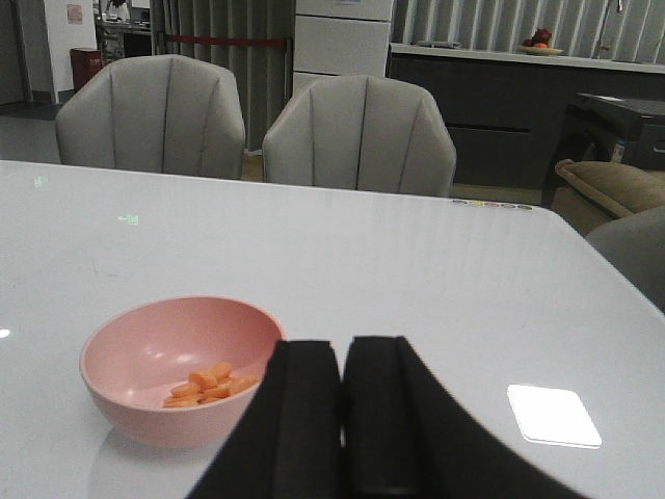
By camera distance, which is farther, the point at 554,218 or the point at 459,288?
the point at 554,218

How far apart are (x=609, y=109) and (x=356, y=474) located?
2.052m

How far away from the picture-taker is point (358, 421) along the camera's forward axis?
0.090 metres

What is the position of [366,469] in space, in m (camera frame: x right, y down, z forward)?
(0.006, 0.036, 0.080)

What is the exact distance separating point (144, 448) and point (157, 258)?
305 millimetres

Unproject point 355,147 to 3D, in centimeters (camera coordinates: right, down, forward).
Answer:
(7.0, -23.8, 134.2)

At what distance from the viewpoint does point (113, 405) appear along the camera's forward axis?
30.4cm

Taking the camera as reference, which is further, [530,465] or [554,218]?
[554,218]

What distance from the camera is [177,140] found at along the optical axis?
138.0 cm

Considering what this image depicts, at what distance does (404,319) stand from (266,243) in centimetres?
23.3

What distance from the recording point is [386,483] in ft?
0.255

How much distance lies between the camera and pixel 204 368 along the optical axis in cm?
41.0

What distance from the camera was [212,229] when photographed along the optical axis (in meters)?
0.709

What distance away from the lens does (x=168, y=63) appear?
1.378 meters

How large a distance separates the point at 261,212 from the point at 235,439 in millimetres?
712

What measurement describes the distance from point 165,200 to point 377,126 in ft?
2.241

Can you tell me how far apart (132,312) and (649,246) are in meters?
0.664

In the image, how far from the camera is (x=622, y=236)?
72.3cm

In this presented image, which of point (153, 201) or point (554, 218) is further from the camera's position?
point (554, 218)

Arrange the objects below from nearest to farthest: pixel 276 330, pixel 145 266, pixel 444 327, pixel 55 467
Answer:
pixel 55 467 → pixel 276 330 → pixel 444 327 → pixel 145 266

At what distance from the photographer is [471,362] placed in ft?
1.520

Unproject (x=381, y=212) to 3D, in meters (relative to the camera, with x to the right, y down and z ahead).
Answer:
(0.085, -0.040, 0.823)

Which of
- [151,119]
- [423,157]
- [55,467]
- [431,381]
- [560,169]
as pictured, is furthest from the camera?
[560,169]
